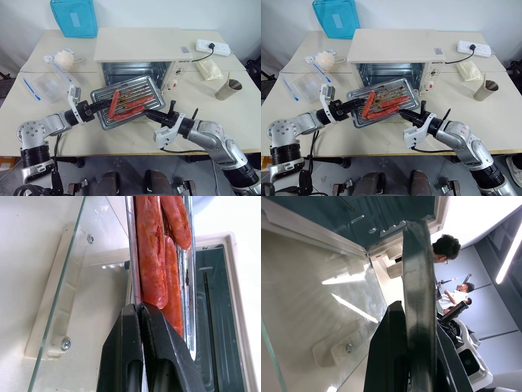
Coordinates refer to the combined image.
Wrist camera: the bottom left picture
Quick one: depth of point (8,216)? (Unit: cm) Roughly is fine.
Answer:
Point (8,216) sits about 15 centimeters away.
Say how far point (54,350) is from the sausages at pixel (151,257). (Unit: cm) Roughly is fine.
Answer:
Roughly 15 centimeters in a straight line.
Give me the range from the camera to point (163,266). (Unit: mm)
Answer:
It's roughly 105 millimeters from the lens.
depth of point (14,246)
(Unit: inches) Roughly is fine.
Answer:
I'd say 6 inches.
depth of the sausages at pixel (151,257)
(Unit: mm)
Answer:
Approximately 99 millimeters.
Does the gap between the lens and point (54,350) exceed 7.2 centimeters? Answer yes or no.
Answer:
Yes
